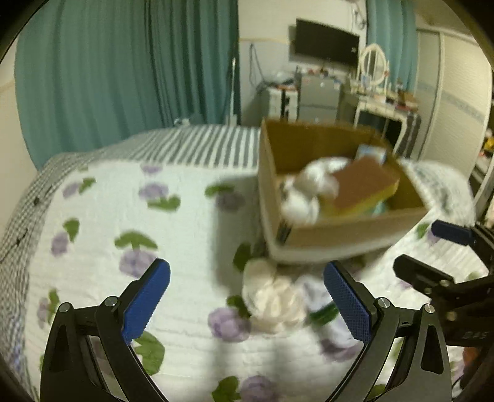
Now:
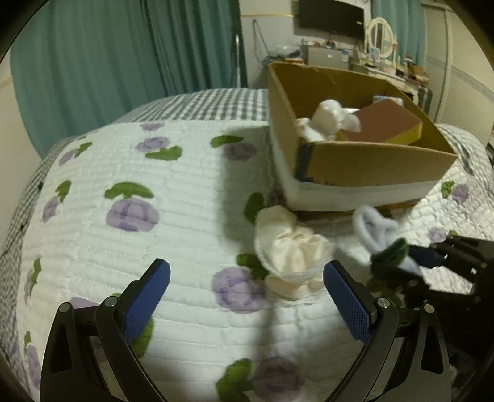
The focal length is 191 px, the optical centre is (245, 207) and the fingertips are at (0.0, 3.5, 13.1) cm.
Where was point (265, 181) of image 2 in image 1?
[253, 232]
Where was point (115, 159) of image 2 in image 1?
[120, 204]
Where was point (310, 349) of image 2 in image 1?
[285, 370]
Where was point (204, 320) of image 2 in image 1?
[201, 347]
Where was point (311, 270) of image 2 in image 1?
[286, 314]
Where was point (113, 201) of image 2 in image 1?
[123, 250]
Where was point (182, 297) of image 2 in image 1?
[183, 329]
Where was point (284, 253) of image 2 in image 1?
[264, 301]
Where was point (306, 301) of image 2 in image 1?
[282, 334]
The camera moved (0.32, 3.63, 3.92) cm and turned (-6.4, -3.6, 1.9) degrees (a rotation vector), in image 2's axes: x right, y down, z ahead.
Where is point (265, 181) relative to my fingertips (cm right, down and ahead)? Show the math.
Match in image 1: (253, 232)
Lens distortion: small
Without the rotation = (253, 232) rotated by (6.4, 3.6, -1.9) degrees = (265, 210)
Shift in y = 210 - 181 = 29 px
Pixels from centre = 210 - 207 = 3 px
Depth = (focal length × move down - pixels from centre × move ahead) / shift = (191 × 3.63 - 3 × 3.92) / 29 = (693.33 - 11.76) / 29 = 681.57 / 29 = 23.5 cm
Right of the camera = (x - centre x) × depth / focal length = (265 - 245) × 23.5 / 191 = 2.5 cm
Down from the camera = (y - centre y) × depth / focal length = (181 - 207) × 23.5 / 191 = -3.2 cm
From the fingertips = (right, down, depth) - fingertips = (2.5, -3.2, 23.5) - (0.0, 3.5, 13.1) = (2.5, -6.7, 10.4) cm
Between the fingers? no
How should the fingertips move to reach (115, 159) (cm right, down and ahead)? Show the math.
Match in image 1: (120, 204)
Lens distortion: too large to triangulate
Depth by eye ≈ 19.6 cm
Right of the camera ≈ -16.5 cm
Down from the camera ≈ -6.1 cm
From the fingertips = (right, down, depth) - fingertips = (-16.5, -6.1, 19.6) - (0.0, 3.5, 13.1) = (-16.5, -9.6, 6.5) cm
Between the fingers? no
